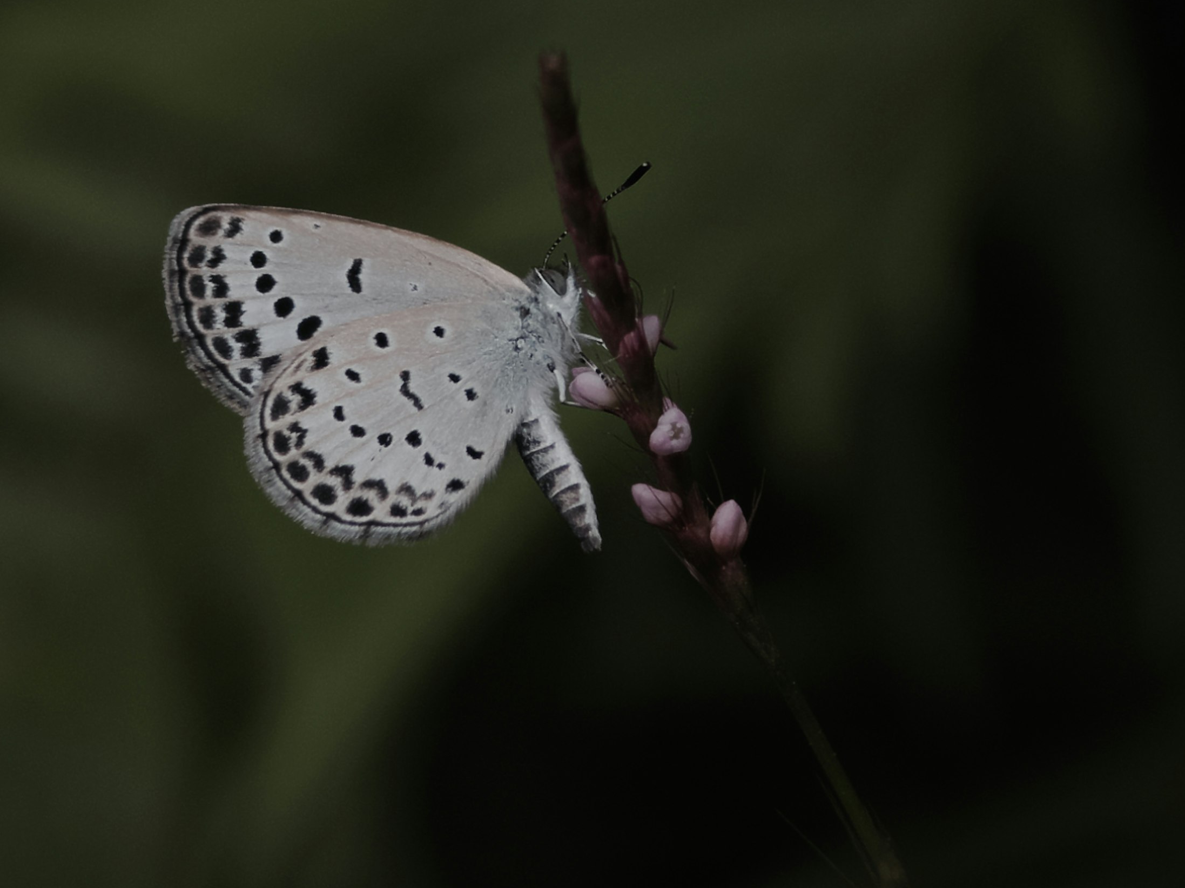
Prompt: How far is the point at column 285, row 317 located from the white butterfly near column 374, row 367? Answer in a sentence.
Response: The real-world distance between the point at column 285, row 317 and the white butterfly near column 374, row 367 is approximately 0.4 centimetres.

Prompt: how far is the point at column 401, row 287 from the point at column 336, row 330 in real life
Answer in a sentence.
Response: Measured in 3D, the distance from the point at column 336, row 330 to the point at column 401, row 287 is 0.4 centimetres.

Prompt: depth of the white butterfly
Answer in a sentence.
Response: The white butterfly appears at a camera distance of 8.0 centimetres.

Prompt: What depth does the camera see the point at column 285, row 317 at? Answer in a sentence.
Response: The estimated depth of the point at column 285, row 317 from the camera is 7.9 centimetres.

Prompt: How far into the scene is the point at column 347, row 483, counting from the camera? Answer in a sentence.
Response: The estimated depth of the point at column 347, row 483 from the camera is 7.7 centimetres.

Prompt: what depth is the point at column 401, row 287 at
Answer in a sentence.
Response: The camera is separated from the point at column 401, row 287 by 8.1 centimetres.

